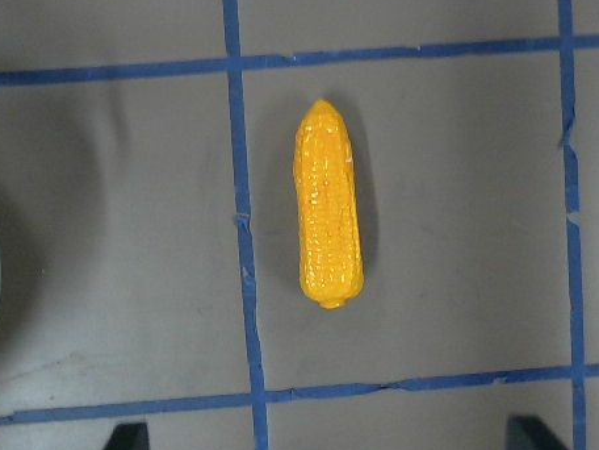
the corn_width: 3.7 centimeters
object length the corn: 13.6 centimeters
